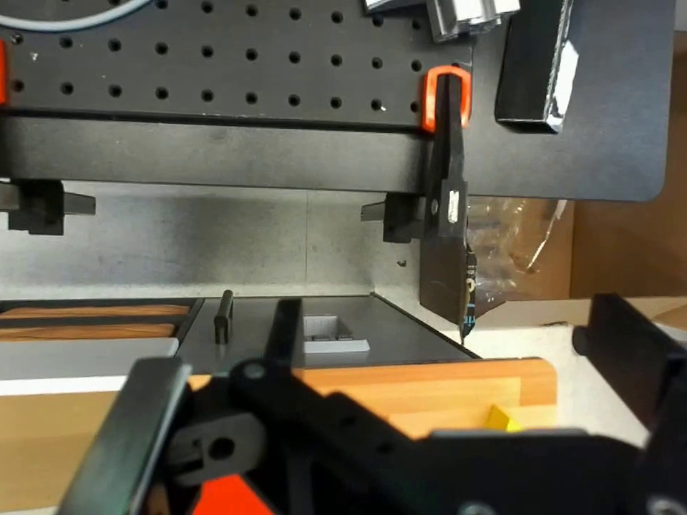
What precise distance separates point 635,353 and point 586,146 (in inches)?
10.48

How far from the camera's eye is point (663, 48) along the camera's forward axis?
359 mm

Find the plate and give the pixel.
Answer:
[230,496]

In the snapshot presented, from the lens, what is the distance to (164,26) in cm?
31.1

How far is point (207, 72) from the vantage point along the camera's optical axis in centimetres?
31.6

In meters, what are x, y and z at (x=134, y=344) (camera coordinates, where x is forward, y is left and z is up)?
(0.601, 0.235, -0.098)

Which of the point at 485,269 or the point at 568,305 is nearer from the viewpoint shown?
the point at 568,305

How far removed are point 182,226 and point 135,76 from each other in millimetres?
741

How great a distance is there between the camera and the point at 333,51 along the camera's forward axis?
0.324 m

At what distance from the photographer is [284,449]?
0.327 ft

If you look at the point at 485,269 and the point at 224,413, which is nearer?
the point at 224,413

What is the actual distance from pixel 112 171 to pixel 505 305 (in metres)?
0.587

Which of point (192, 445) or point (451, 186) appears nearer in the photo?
point (192, 445)

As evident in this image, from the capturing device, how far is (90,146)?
31.8 cm

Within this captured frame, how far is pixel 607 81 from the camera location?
0.356 m

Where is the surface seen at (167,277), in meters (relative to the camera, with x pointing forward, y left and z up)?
(1.031, 0.340, -0.040)

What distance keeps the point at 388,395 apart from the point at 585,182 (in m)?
0.258

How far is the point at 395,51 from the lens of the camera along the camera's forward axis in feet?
1.080
